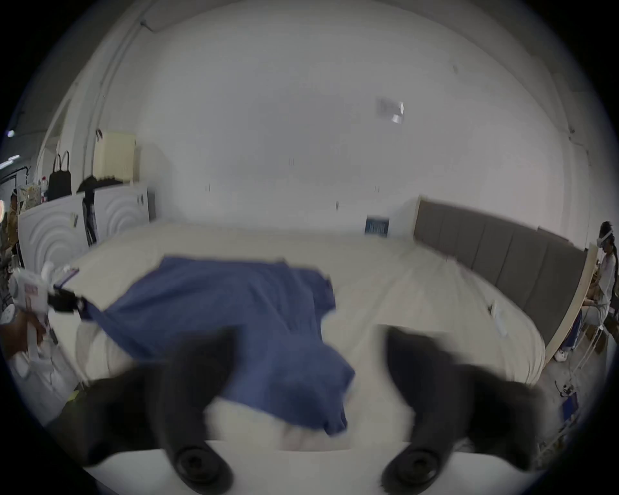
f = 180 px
Input: Estimate how far from the lens the spot at (282,179) is. Give it in cm. No need to be exact. Don't use digits.
Output: one hundred twenty-one centimetres
Input: Need to know if the spot at (329,265) is further from the camera than the spot at (261,290). True or false?
Output: true
Input: Estimate how far from the lens the spot at (273,290) is. Give it in cm. No need to be exact. Don't use digits.
Output: forty-eight centimetres
Input: What distance separates the spot at (273,290) from the spot at (385,128)? Give it in cm. No need to be exact. Don't use digits.
Output: one hundred thirty centimetres
Input: How long would a straight line from the spot at (261,290) to the spot at (282,179) be? Give it in cm. No need to be exact. Don't use digits.
Output: ninety-five centimetres
Input: Depth reading at the spot at (240,145)? Give it in cm. No need to be exact. Don't use digits.
Output: one hundred thirteen centimetres
Input: Looking at this photo, what's the depth of the spot at (310,163)? Give it in cm. No need to be exact. Don't use digits.
Output: one hundred seventeen centimetres
